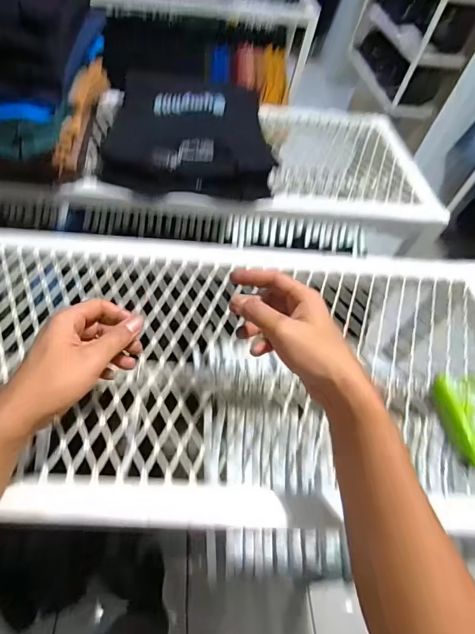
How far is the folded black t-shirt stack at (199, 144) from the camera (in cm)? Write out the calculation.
Edge pixels: (99, 155), (274, 156)
Physical size ≈ 34.3 cm
Size in the image = √((274 − 99)² + (156 − 155)²) = 175 px
Focal length ≈ 380 px
Distance from the camera = focal length × physical size / size in the image = 380 × 34.3 / 175 = 74.5 cm
